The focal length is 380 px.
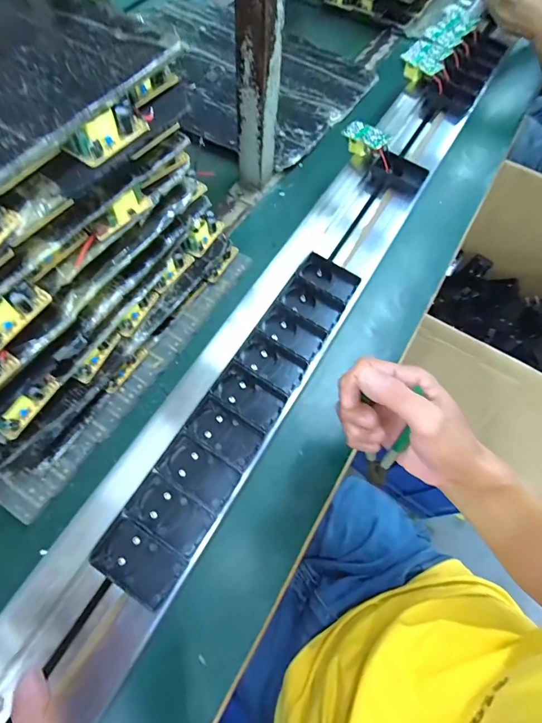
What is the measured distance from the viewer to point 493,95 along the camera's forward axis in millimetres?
798

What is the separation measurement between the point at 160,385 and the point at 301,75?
2.118 feet

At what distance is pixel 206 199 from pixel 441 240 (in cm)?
36.1

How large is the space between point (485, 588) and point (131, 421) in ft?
1.618

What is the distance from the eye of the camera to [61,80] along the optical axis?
0.284 metres

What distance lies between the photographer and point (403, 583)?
1.568 feet

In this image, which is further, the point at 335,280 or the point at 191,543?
the point at 335,280

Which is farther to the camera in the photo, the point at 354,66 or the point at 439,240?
the point at 354,66

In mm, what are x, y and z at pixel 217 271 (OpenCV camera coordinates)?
(-70, -116, 492)

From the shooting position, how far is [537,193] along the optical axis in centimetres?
72.5

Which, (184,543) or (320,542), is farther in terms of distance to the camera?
(320,542)

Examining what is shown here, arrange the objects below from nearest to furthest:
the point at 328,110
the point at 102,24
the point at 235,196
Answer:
the point at 102,24, the point at 235,196, the point at 328,110

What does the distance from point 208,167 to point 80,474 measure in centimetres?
46.5

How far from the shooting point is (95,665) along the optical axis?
307mm

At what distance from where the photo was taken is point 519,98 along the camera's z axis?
0.751 meters

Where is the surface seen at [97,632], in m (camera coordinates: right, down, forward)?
(-0.143, 0.223, 0.311)

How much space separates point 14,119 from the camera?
0.863ft

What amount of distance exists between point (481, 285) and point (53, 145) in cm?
90.0

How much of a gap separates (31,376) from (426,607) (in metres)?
0.465

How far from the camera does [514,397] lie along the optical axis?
55.6 cm

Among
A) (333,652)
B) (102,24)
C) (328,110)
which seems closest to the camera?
(102,24)

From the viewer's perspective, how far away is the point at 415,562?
50.3cm

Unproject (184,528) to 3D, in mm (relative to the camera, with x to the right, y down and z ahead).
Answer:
(-76, 148, 335)
